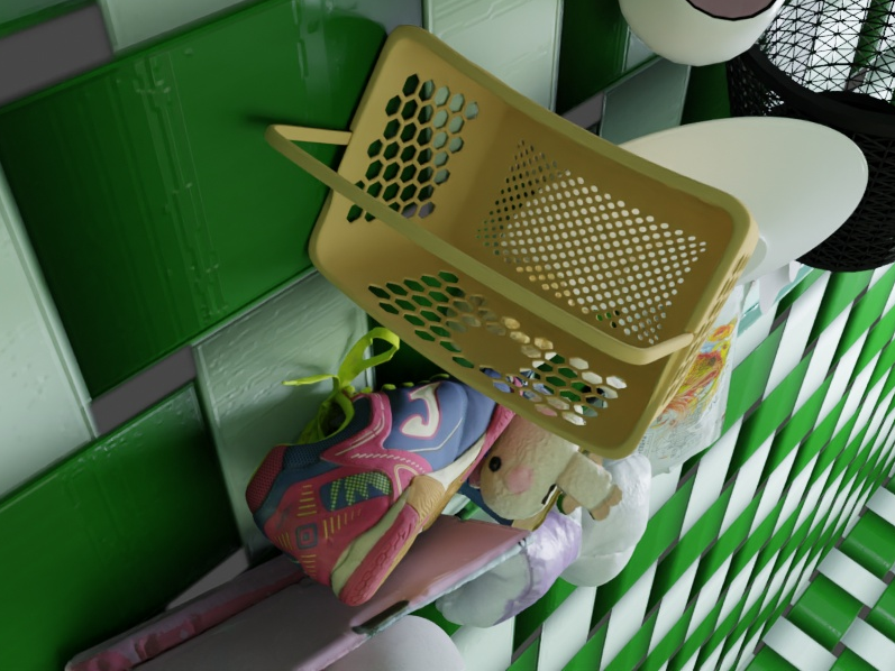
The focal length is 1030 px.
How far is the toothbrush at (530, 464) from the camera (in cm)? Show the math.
Edges: (484, 453), (605, 515)
Actual size across the view ≈ 10.7 cm
Apparent size = √((605 − 484)² + (515 − 453)²) = 136 px
Depth = focal length × actual size / apparent size = 1030 × 10.7 / 136 = 81.0 cm
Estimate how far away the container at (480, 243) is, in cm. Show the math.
Edges: (266, 128), (692, 364)
Actual size across the view ≈ 21.3 cm
Apparent size = √((692 − 266)² + (364 − 128)²) = 487 px
Depth = focal length × actual size / apparent size = 1030 × 21.3 / 487 = 45.0 cm
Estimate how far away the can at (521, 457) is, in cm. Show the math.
Edges: (542, 429), (496, 521)
Actual size across the view ≈ 7.5 cm
Apparent size = √((542 − 496)² + (521 − 429)²) = 103 px
Depth = focal length × actual size / apparent size = 1030 × 7.5 / 103 = 75.0 cm
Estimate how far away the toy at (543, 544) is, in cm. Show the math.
Edges: (449, 622), (648, 461)
Actual size across the view ≈ 21.3 cm
Apparent size = √((648 − 449)² + (622 − 461)²) = 256 px
Depth = focal length × actual size / apparent size = 1030 × 21.3 / 256 = 85.7 cm
